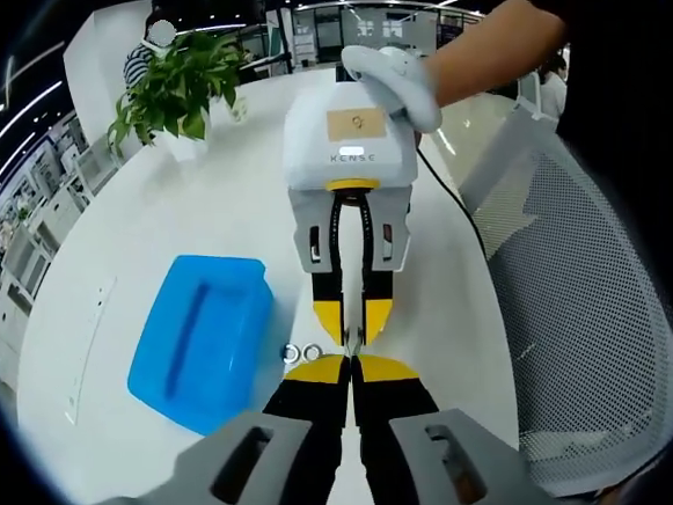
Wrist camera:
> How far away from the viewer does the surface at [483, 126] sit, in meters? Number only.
2.425
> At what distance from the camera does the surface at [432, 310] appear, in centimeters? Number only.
22.9
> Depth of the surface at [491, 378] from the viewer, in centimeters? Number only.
17.3
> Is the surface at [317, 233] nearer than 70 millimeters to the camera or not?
No.
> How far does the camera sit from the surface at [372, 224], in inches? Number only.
6.6
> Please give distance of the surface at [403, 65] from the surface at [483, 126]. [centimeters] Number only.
335.6
